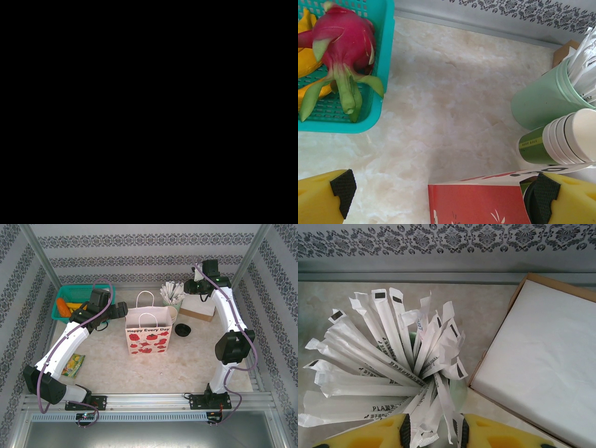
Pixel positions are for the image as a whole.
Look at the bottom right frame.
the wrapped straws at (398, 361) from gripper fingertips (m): 0.149
